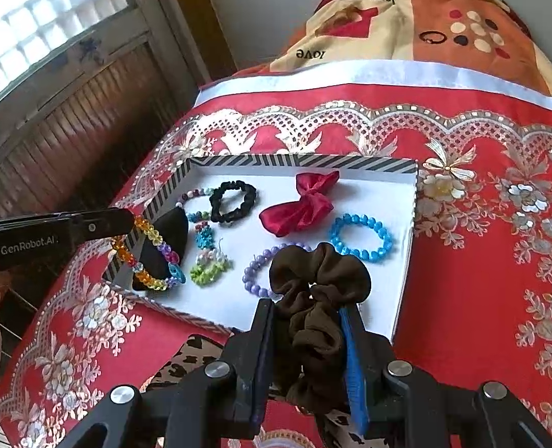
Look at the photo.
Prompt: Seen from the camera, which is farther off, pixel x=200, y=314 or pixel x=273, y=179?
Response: pixel x=273, y=179

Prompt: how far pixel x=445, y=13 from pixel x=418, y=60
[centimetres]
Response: 19.4 centimetres

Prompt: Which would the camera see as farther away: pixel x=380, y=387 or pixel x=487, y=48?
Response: pixel x=487, y=48

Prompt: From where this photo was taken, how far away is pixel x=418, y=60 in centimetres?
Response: 40.0 centimetres

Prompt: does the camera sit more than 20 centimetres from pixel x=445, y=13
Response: yes

